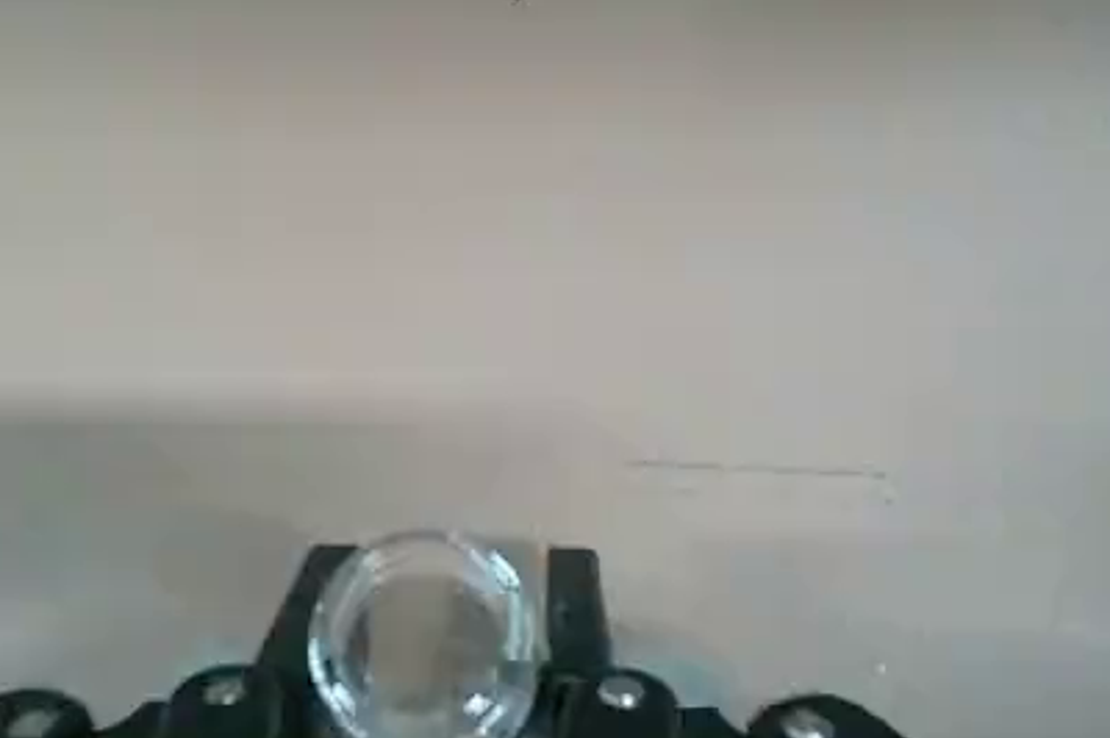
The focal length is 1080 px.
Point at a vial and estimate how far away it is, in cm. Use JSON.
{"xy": [425, 625], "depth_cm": 12.6}
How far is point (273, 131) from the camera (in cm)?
23.5
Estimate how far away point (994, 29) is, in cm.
24.1
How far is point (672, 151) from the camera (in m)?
0.228
